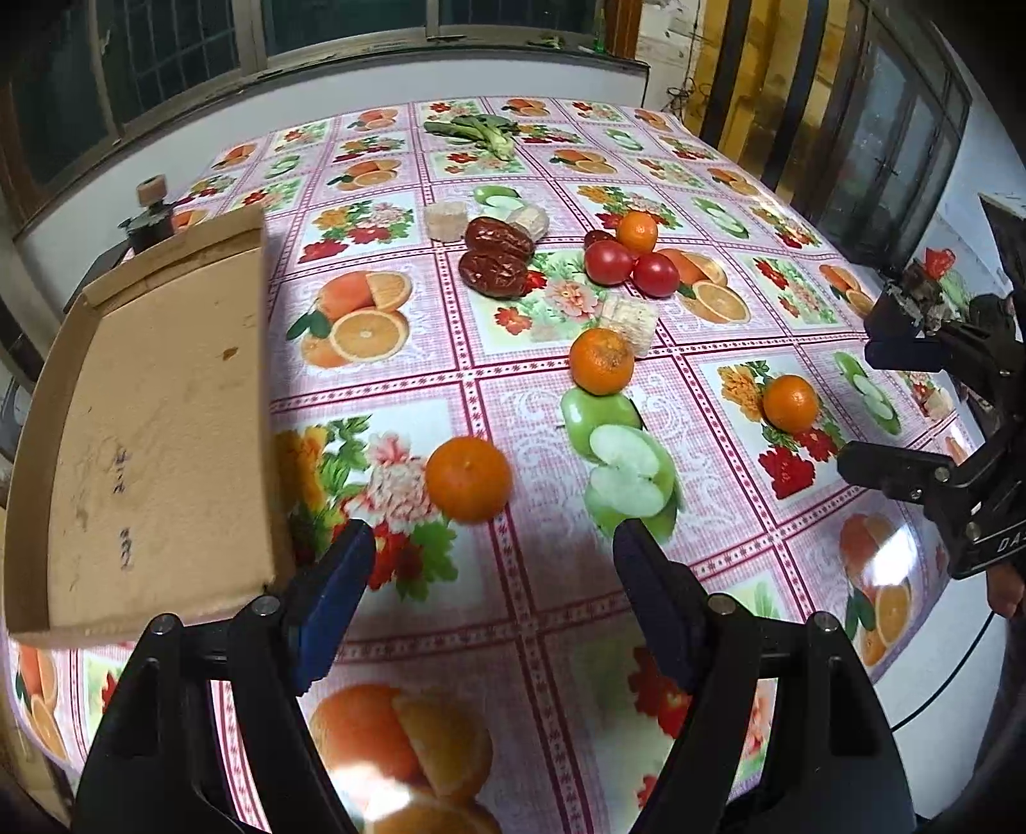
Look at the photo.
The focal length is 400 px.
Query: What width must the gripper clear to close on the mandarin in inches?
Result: Around 1.4 in, I'd say.
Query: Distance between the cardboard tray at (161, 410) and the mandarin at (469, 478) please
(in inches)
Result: My estimate is 7.5 in.
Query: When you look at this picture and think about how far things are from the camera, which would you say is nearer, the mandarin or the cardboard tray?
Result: The mandarin, by the look of it.
